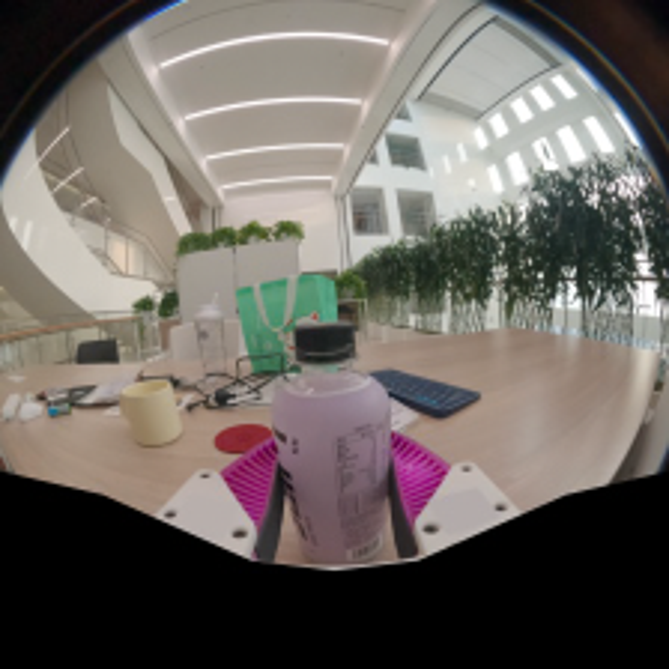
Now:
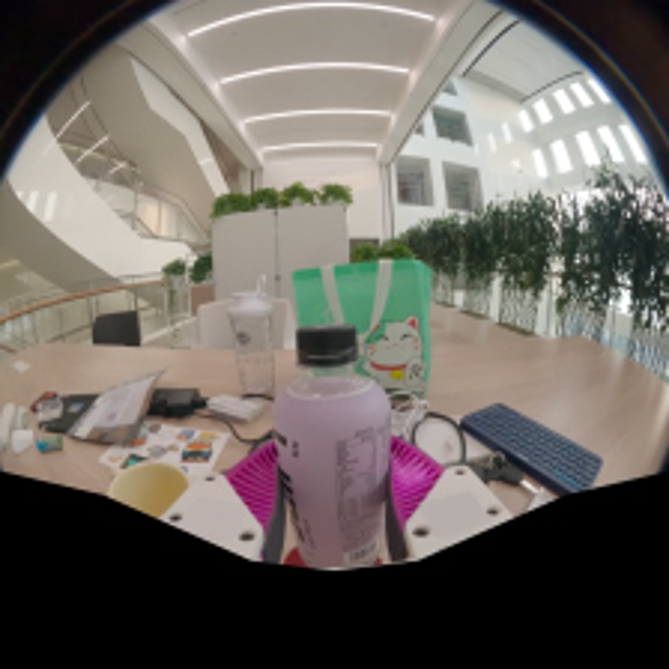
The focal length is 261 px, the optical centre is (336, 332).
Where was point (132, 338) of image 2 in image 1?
[114, 358]
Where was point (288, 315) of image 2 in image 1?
[239, 331]
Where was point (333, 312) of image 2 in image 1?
[262, 317]
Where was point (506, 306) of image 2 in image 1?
[456, 319]
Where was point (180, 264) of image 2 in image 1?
[149, 300]
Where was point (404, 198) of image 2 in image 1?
[360, 229]
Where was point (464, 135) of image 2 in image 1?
[418, 161]
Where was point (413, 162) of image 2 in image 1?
[368, 192]
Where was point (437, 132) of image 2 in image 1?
[391, 160]
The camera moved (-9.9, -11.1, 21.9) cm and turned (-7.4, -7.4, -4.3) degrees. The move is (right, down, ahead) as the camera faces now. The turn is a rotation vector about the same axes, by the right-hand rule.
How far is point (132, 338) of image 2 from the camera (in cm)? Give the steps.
In image 1: (114, 358)
Lens distortion: too large to triangulate
Estimated depth ≈ 123.8 cm
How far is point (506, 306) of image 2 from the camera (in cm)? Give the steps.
In image 1: (456, 319)
Lens distortion: too large to triangulate
Estimated depth ≈ 276.3 cm
